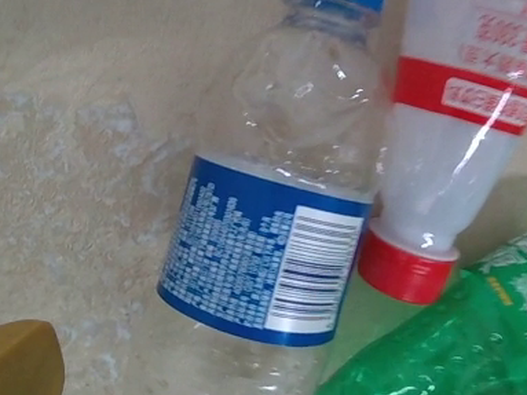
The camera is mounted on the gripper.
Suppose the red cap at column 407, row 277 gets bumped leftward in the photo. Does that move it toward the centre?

yes

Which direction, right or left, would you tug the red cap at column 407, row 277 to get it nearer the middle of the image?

left

